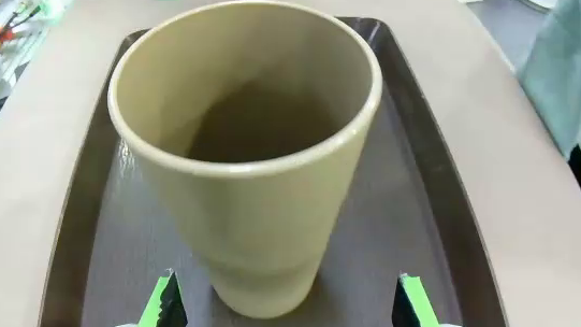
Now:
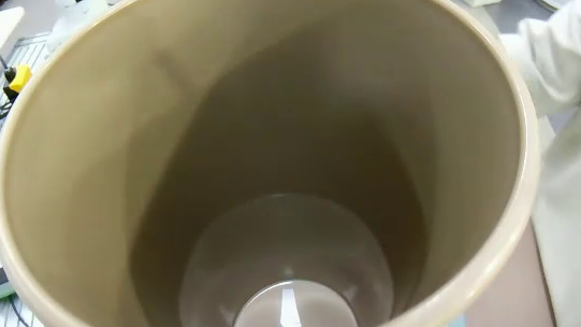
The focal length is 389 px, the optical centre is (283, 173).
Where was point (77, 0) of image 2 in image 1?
out of view
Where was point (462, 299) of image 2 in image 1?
on the gripper
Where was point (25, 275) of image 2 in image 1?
on the gripper
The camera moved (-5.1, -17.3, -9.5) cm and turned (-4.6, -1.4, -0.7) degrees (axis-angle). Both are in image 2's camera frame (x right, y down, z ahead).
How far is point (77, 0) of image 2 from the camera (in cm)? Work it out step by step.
In image 1: out of view, so can't triangulate
Depth by eye ≈ 70.5 cm
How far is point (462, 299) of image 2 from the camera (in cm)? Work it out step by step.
In image 1: it moves with the camera, so can't triangulate
Depth by eye ≈ 4.7 cm
